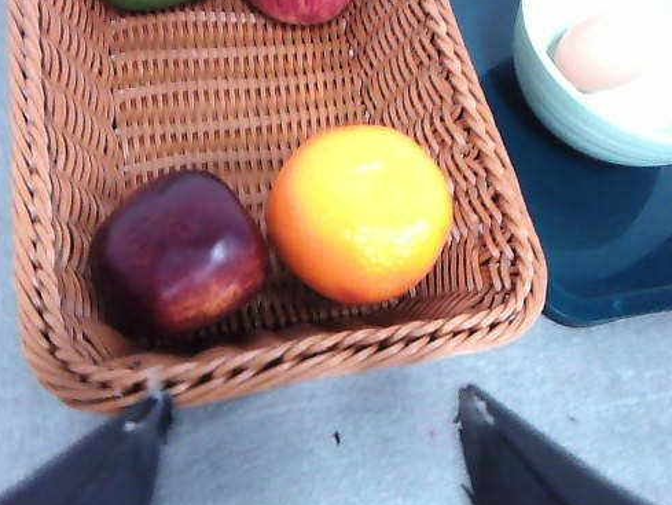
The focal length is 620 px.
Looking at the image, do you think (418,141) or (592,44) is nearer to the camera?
(418,141)

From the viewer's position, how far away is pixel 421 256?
0.245m

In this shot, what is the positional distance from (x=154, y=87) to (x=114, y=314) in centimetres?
13.6

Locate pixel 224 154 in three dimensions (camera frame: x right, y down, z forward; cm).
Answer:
(-5.5, -4.9, 31.0)

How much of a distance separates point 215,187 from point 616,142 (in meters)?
0.197

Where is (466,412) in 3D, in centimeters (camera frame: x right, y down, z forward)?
(2.5, 3.1, 12.1)

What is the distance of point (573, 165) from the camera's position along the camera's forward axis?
1.164ft

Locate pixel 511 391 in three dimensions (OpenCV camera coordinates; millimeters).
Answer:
(82, 65, 295)

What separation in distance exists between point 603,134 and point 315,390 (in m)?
0.185

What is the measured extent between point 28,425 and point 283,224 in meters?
0.132

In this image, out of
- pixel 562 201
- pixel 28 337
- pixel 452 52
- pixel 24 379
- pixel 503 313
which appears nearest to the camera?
pixel 28 337

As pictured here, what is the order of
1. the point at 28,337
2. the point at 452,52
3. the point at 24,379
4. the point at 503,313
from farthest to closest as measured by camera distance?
the point at 452,52 > the point at 24,379 > the point at 503,313 > the point at 28,337

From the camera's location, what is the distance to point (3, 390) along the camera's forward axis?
0.840 ft

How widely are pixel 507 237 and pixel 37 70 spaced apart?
201 mm

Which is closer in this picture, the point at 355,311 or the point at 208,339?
the point at 208,339

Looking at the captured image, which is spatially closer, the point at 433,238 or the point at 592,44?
the point at 433,238

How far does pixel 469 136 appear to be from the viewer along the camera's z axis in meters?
0.279

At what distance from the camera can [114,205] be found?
11.08 inches

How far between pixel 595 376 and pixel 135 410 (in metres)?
0.254

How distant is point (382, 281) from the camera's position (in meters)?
0.243

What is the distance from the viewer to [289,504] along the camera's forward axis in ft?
0.845

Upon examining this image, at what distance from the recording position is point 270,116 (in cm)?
32.3

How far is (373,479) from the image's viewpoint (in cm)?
26.7
